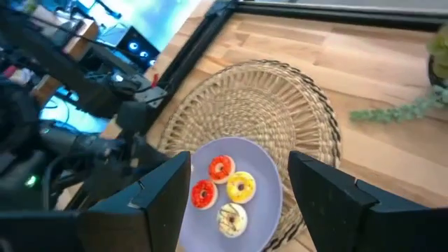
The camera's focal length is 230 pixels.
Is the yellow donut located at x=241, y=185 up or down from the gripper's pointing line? down
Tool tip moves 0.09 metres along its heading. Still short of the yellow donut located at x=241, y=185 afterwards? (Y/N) Y
